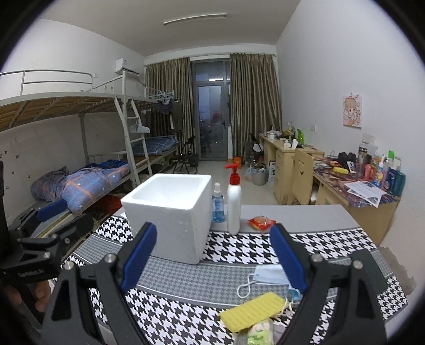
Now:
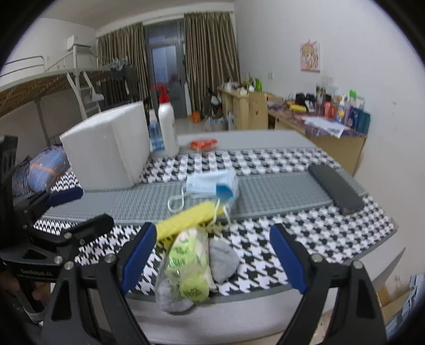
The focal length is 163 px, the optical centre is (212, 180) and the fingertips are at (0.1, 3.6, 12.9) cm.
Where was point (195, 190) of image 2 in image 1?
[261, 280]
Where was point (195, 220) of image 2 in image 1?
[267, 315]
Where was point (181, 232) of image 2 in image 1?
[256, 324]
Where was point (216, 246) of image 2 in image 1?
[277, 330]
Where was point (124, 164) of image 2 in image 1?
[195, 247]
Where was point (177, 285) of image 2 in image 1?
out of view
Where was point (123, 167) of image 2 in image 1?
[194, 249]
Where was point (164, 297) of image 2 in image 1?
out of view
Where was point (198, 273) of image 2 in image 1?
out of view
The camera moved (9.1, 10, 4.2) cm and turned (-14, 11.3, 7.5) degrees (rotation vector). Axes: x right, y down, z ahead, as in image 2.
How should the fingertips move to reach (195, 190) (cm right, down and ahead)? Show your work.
In image 1: (261, 280)
Lens distortion: too large to triangulate
Estimated depth: about 29.4 cm
Right of the camera = (x - centre x) * depth / focal length = (195 - 212) * 29.4 / 163 = -3.1 cm
Down from the camera = (y - centre y) * depth / focal length = (190 - 180) * 29.4 / 163 = 1.8 cm
From the fingertips = (right, down, depth) - fingertips = (-3.1, 1.8, 29.4) - (0.1, 3.6, 12.9) = (-3.2, -1.8, 16.5) cm
Is that point where the fingertips would close? no
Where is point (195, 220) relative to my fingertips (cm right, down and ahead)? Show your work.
In image 1: (267, 315)
Lens distortion: too large to triangulate
Estimated depth: about 20.0 cm
Right of the camera = (x - centre x) * depth / focal length = (195 - 212) * 20.0 / 163 = -2.1 cm
Down from the camera = (y - centre y) * depth / focal length = (220 - 180) * 20.0 / 163 = 4.9 cm
From the fingertips = (right, down, depth) - fingertips = (-2.1, 4.9, 20.0) - (0.1, 3.6, 12.9) = (-2.2, 1.3, 7.1) cm
Is that point where the fingertips would close? no
